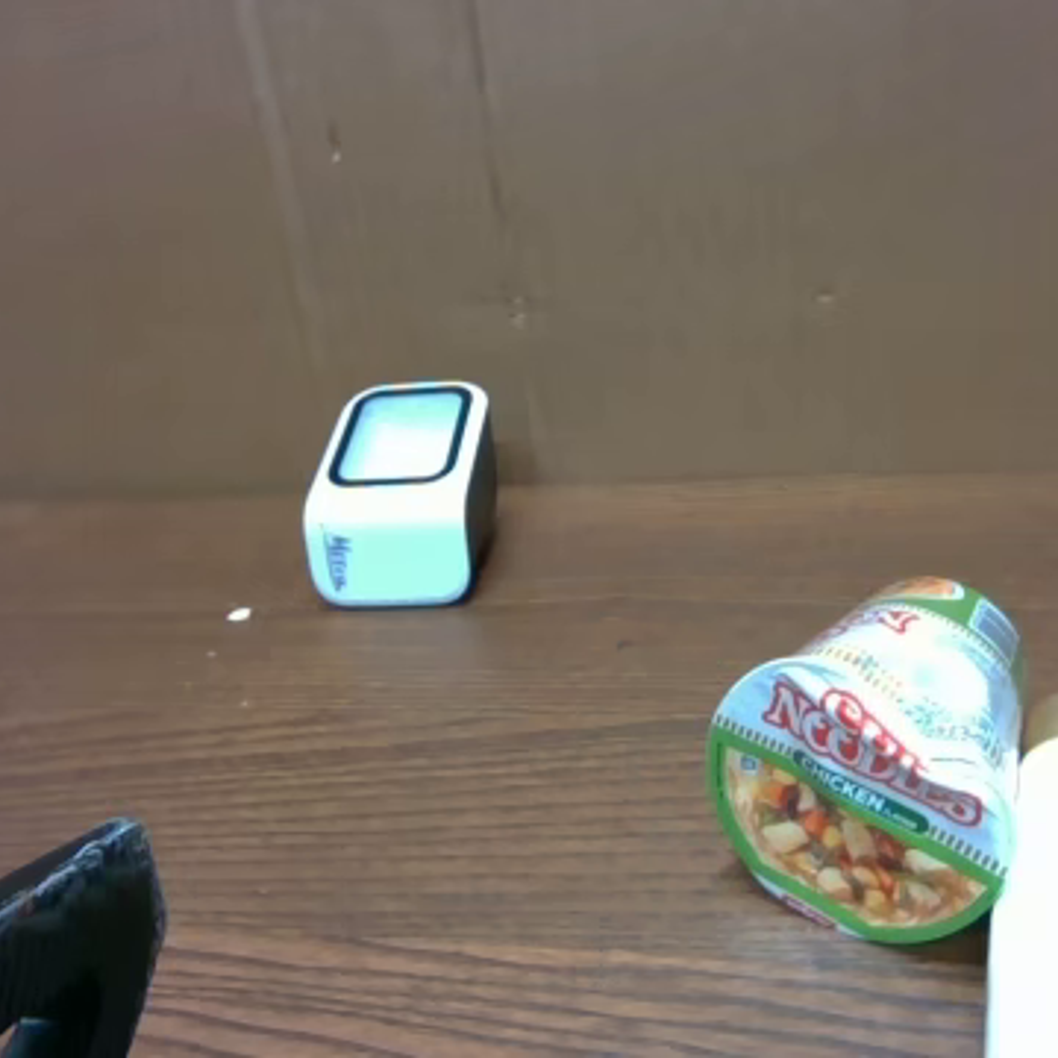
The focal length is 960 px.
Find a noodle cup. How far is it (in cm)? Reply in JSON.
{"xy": [877, 756], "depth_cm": 27.3}
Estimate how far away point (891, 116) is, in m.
0.520
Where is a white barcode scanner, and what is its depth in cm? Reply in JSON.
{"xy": [404, 492], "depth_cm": 50.2}
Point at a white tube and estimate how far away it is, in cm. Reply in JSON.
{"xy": [1047, 912], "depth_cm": 25.8}
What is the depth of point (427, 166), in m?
0.573
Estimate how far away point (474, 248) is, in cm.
59.1
